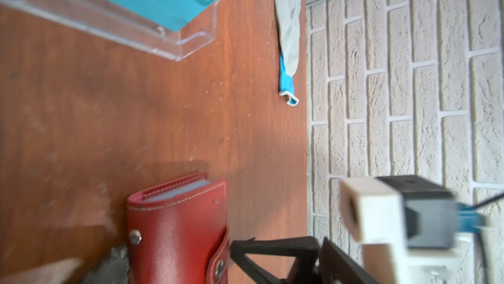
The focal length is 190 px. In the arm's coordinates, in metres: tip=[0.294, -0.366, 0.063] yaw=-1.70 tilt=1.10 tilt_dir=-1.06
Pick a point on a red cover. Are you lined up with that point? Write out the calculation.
Red cover: at (179, 253)
Going straight down, the gripper lands at: (188, 241)
Offset right in the picture ≈ -0.007 m
Offset up in the picture ≈ -0.004 m
Picture right, in the arm's axes = (cos(yaw), sin(yaw)) = (cos(-1.70), sin(-1.70)) = (-0.129, -0.992)
Picture up, in the arm's axes = (-sin(yaw), cos(yaw)) = (0.992, -0.129)
Move = offset right * picture right + offset up * picture up = -0.007 * (-0.129, -0.992) + (-0.004) * (0.992, -0.129) = (-0.003, 0.007) m
Goal = tip + move = (0.294, -0.366) + (-0.003, 0.007) = (0.291, -0.359) m
Length of the move = sqrt((-0.003)^2 + 0.007^2) = 0.008 m
Lined up (within 0.02 m)? 0.008 < 0.02, so yes
